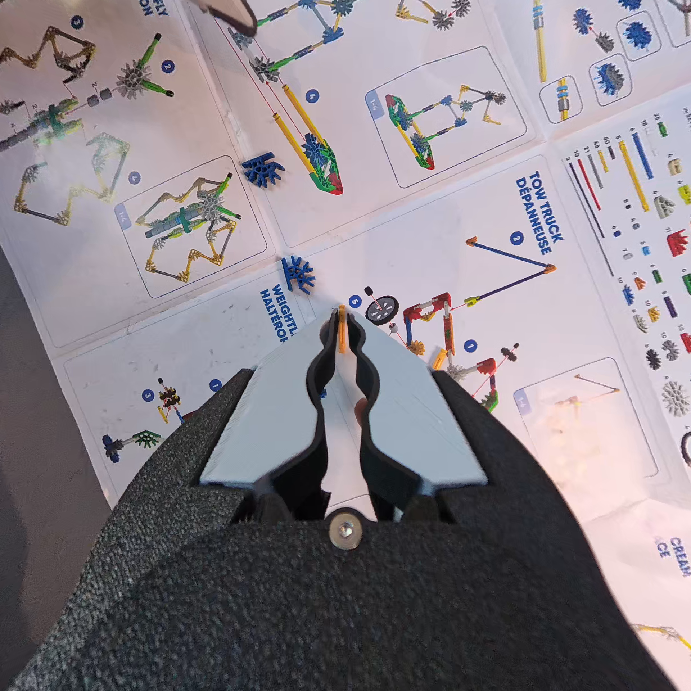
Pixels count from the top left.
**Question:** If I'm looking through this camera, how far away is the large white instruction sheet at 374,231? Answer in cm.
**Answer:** The large white instruction sheet at 374,231 appears at a camera distance of 15.2 cm.

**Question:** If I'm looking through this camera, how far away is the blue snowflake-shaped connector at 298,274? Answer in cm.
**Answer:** The blue snowflake-shaped connector at 298,274 appears at a camera distance of 15.0 cm.

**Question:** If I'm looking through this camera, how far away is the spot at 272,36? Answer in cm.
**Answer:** The spot at 272,36 appears at a camera distance of 15.0 cm.

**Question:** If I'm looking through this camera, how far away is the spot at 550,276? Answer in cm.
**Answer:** The spot at 550,276 appears at a camera distance of 14.8 cm.

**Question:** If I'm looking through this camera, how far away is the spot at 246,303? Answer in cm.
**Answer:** The spot at 246,303 appears at a camera distance of 15.7 cm.

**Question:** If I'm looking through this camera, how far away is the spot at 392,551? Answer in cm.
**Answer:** The spot at 392,551 appears at a camera distance of 4.9 cm.

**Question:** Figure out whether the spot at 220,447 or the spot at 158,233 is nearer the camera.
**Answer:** Between the spot at 158,233 and the spot at 220,447, the one closer to the camera is the spot at 220,447.

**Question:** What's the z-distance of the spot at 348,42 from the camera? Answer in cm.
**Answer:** From the lens, the spot at 348,42 is about 14.8 cm away.

